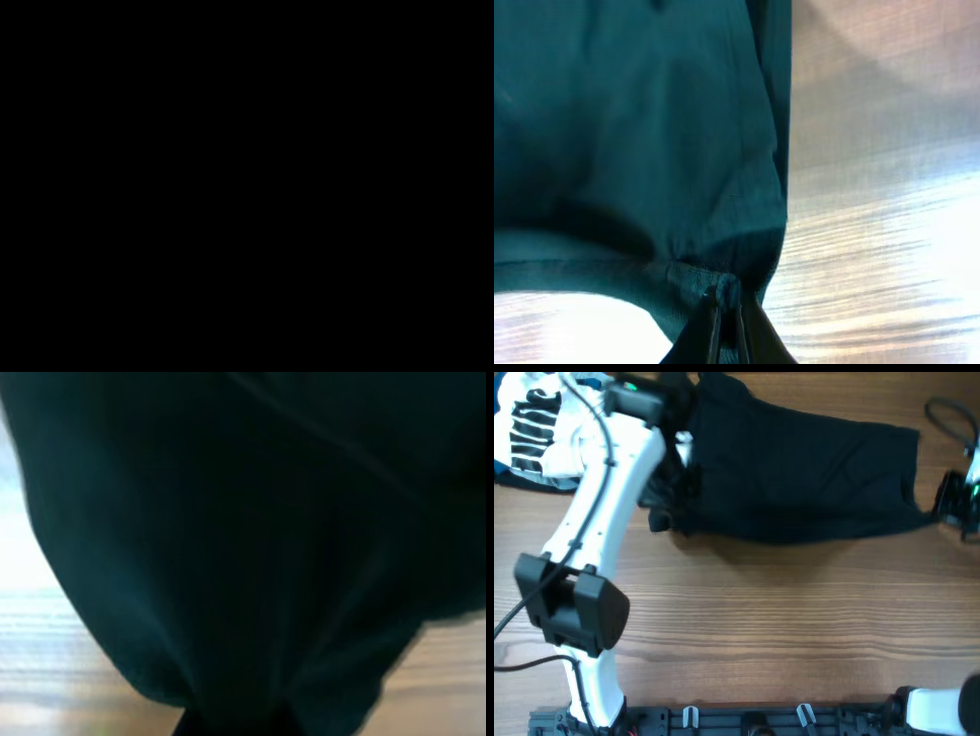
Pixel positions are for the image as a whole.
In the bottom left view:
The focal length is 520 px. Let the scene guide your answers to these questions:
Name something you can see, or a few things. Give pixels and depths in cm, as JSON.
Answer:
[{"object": "black garment", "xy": [374, 472], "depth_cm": 26.7}]

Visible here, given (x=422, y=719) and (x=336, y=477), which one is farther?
(x=422, y=719)

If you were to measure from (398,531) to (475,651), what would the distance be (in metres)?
0.122

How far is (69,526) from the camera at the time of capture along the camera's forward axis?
0.886 ft

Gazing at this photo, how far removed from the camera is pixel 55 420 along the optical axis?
0.242m

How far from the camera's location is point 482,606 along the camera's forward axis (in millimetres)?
321

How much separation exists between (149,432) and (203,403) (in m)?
0.029

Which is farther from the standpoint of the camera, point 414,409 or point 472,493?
point 472,493

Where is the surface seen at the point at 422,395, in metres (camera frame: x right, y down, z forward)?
(0.086, -0.076, 0.244)

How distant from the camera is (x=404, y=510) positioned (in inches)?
10.90

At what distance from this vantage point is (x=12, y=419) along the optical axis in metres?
0.241

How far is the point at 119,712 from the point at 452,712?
0.238m

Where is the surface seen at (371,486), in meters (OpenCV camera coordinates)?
(0.067, -0.035, 0.270)

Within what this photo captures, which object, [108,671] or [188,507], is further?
[108,671]

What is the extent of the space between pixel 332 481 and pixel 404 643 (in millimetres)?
131

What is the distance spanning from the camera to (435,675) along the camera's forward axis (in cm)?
35.8

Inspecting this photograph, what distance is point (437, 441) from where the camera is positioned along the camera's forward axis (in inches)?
10.20

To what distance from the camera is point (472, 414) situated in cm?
25.1
